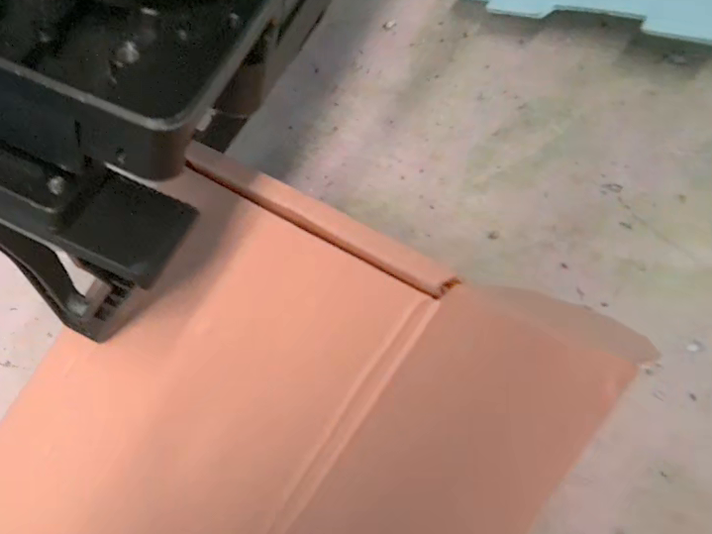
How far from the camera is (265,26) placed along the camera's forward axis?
13.5cm

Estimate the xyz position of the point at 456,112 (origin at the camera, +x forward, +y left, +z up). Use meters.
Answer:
(0.224, -0.027, 0.044)

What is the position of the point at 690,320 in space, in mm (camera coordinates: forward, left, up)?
(175, -70, -11)

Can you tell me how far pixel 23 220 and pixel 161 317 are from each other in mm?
60

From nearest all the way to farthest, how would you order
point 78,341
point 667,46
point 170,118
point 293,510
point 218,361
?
point 170,118, point 293,510, point 218,361, point 78,341, point 667,46

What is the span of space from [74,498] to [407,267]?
3.95 inches

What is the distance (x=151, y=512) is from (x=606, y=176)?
0.140 meters

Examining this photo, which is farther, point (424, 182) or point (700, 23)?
point (424, 182)

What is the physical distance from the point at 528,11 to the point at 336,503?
0.464 ft

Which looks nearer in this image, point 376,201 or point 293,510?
point 293,510

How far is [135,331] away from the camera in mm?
175

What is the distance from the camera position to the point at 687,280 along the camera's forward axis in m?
0.178

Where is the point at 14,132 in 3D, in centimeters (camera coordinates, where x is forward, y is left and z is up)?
(11.2, 6.3, 2.3)

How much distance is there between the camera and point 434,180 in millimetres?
216

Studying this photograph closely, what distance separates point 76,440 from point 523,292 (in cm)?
12.4

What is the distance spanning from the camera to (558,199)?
198 millimetres

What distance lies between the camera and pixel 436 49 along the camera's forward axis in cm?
23.8

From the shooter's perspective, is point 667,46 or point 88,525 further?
point 667,46

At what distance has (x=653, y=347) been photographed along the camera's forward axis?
0.175 m

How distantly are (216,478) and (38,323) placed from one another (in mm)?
163

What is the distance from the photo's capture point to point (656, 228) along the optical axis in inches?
7.32

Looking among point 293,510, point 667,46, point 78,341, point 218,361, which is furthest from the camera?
point 667,46

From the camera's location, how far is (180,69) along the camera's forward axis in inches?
4.36
